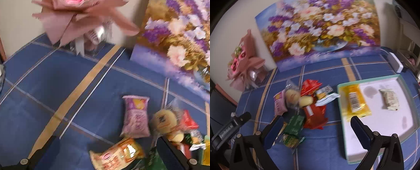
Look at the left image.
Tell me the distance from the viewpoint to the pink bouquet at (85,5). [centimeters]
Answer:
22.1
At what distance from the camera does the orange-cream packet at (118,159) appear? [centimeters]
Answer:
17.0
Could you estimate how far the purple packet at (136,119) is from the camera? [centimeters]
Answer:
22.6
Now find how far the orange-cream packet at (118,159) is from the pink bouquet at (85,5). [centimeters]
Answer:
32.1
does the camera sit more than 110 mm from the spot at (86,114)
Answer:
Yep.
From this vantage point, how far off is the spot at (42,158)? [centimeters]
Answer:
6.4
